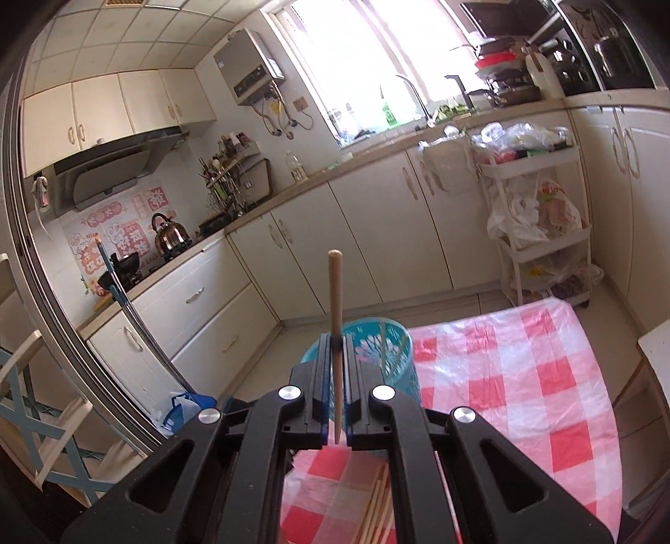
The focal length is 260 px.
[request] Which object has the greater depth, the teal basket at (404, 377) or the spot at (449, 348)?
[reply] spot at (449, 348)
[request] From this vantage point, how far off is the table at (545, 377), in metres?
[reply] 0.254
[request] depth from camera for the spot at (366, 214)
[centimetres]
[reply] 110.5
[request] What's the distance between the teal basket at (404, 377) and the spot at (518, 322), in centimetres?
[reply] 29.1
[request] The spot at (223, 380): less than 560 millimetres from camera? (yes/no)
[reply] No
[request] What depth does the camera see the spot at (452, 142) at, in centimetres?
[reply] 68.9
